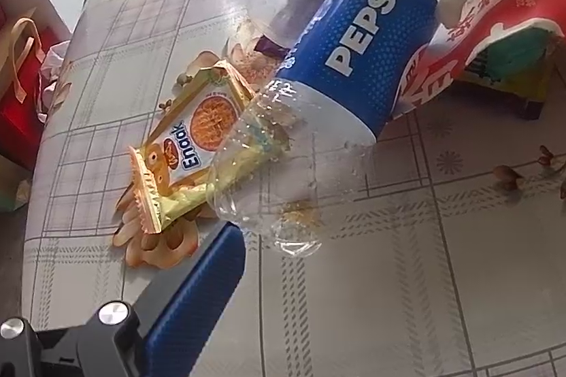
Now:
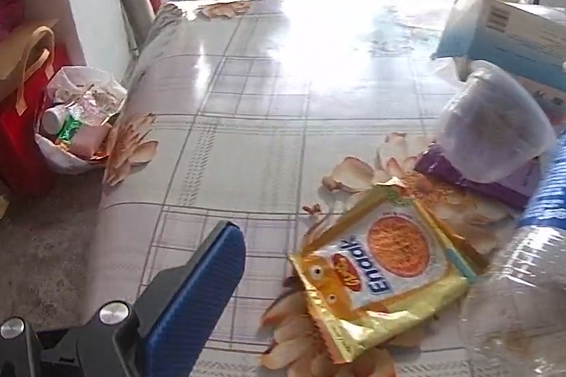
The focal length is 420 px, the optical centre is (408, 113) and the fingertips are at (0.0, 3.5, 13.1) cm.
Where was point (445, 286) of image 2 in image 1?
[244, 156]
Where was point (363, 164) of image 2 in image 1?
[213, 55]
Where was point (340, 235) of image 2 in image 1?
[172, 122]
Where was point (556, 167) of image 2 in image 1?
[314, 16]
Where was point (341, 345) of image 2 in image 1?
[157, 218]
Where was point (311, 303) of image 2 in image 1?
[143, 185]
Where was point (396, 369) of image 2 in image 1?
[199, 238]
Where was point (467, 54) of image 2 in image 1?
out of view
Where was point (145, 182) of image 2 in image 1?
[60, 117]
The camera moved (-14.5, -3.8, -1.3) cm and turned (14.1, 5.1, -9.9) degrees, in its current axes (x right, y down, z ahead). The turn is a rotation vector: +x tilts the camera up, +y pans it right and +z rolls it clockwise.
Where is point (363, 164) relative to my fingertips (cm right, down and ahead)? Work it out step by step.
Same point in image 1: (213, 55)
Lens distortion: too large to triangulate
Depth by eye: about 30.9 cm
Right of the camera = (x - centre x) * depth / focal length = (363 - 408) * 30.9 / 420 = -3.3 cm
Down from the camera = (y - centre y) * depth / focal length = (164 - 113) * 30.9 / 420 = 3.8 cm
Offset = (right, down, depth) - fingertips = (-3.3, 3.8, 30.9) - (0.0, 3.5, 13.1) = (-3.3, 0.3, 17.8) cm
Between the fingers? no
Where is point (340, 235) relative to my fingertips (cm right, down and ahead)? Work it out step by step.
Same point in image 1: (172, 122)
Lens distortion: too large to triangulate
Depth by eye: about 24.6 cm
Right of the camera: about -4.1 cm
Down from the camera: about 7.4 cm
Offset = (right, down, depth) - fingertips = (-4.1, 7.4, 24.6) - (0.0, 3.5, 13.1) = (-4.1, 3.9, 11.5) cm
Between the fingers? no
